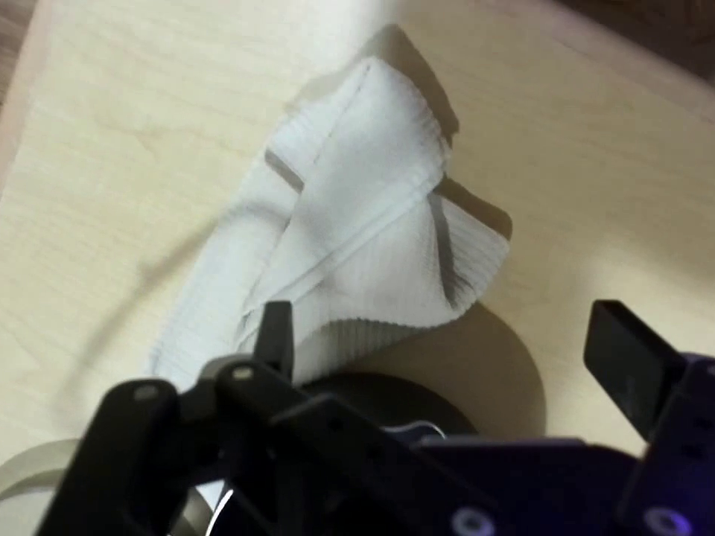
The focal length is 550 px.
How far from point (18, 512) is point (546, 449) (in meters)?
0.44

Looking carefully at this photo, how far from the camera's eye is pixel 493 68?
0.38 meters

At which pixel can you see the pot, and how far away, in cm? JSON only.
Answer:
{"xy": [382, 393], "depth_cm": 37.8}

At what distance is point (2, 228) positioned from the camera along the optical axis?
373 millimetres

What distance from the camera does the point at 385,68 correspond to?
0.35m

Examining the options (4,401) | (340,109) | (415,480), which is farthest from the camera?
(4,401)

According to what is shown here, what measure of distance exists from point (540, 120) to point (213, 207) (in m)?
0.23

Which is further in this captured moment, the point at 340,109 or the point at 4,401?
the point at 4,401

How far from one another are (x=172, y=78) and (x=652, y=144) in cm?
33.4

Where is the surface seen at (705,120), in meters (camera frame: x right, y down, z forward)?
(0.242, -0.102, 0.389)

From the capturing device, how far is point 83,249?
376 mm

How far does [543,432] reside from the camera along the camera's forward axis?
1.376ft

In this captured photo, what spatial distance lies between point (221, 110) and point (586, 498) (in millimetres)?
344

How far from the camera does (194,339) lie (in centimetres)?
38.7

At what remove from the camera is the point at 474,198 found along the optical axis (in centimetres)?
39.1

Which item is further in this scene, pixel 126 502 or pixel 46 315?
pixel 46 315

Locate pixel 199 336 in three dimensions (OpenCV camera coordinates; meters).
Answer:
(-0.113, 0.049, 0.386)

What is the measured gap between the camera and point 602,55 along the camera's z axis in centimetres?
38.0
